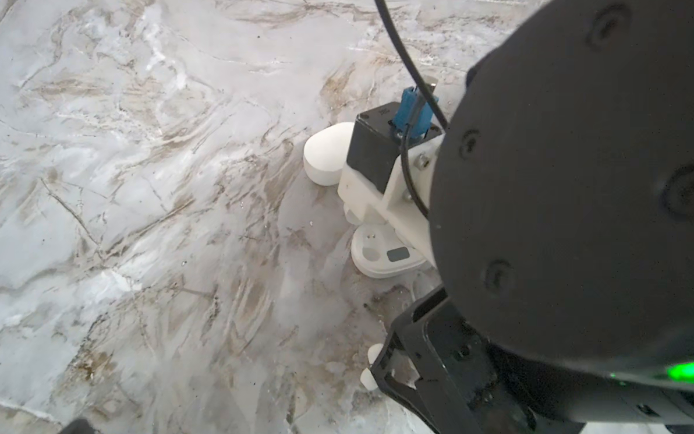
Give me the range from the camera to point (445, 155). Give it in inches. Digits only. 3.5
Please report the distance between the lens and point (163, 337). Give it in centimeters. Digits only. 25.6
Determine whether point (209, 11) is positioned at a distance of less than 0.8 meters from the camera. yep
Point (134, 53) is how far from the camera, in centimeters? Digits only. 38.8
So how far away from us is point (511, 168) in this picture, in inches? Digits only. 2.9
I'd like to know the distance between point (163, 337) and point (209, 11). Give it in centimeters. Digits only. 34.8
